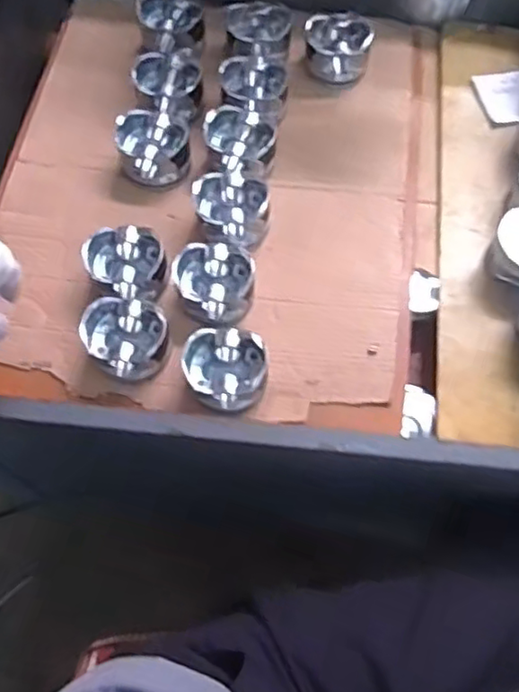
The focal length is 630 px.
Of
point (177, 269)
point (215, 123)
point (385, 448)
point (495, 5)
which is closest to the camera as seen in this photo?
point (385, 448)

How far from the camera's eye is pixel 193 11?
33.90 inches

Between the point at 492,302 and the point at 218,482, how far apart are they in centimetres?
62.3

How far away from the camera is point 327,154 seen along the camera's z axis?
2.684 feet

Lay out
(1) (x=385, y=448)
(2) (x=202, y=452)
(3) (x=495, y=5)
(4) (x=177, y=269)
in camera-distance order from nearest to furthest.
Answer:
(1) (x=385, y=448) < (4) (x=177, y=269) < (3) (x=495, y=5) < (2) (x=202, y=452)

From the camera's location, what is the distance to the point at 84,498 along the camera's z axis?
110.9cm

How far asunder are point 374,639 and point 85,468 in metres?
0.713

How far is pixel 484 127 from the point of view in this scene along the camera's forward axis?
2.656 ft

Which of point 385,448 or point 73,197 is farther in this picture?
point 73,197

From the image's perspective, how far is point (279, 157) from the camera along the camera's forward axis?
2.680 feet

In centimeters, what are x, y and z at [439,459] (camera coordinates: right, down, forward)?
(14.4, 9.0, 48.9)

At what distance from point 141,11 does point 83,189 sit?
0.839 feet

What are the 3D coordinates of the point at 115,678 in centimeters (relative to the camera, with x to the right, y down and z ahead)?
(-10.3, 24.0, 44.6)

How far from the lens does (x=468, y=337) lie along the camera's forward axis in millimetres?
696

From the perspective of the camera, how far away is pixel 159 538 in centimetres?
113.8

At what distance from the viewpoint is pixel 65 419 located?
20.11 inches

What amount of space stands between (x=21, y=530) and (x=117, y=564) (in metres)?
0.191

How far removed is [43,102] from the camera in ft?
2.799

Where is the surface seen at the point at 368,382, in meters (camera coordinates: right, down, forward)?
(0.118, 0.040, 0.672)

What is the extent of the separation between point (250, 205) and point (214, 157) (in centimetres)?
9.1

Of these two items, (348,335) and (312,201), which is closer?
(348,335)

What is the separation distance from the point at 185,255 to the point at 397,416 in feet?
0.945

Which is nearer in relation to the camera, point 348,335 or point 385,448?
point 385,448
